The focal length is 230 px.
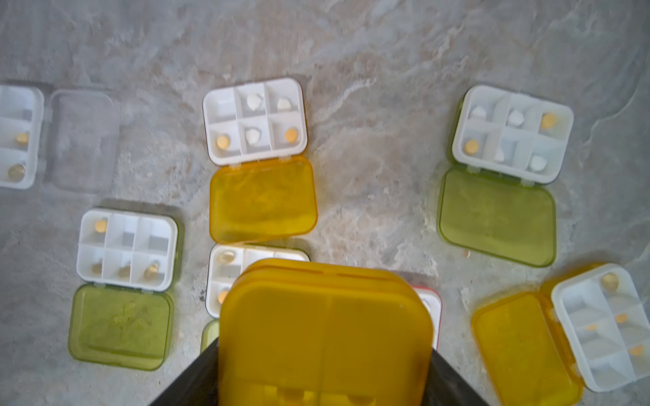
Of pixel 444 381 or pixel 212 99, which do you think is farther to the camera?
pixel 212 99

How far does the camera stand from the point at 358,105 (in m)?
0.231

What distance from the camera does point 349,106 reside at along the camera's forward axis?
0.232 meters

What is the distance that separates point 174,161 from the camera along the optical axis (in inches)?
9.31

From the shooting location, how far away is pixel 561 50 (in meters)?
0.227

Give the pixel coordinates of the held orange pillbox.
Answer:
[323, 334]

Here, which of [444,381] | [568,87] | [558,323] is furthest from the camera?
[568,87]

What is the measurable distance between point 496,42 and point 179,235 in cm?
36.8

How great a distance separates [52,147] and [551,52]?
52.2cm

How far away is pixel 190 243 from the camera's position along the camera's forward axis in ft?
0.767

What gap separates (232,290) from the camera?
7.4 cm

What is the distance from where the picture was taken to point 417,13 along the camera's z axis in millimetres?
232

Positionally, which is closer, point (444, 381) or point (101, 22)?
point (444, 381)

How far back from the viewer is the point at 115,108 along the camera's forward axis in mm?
242

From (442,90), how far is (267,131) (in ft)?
0.587

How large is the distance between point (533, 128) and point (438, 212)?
0.360 feet

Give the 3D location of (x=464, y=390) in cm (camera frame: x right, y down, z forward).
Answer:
(4.3, 4.7, 6.6)

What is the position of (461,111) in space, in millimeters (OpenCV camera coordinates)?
(138, -90, 213)
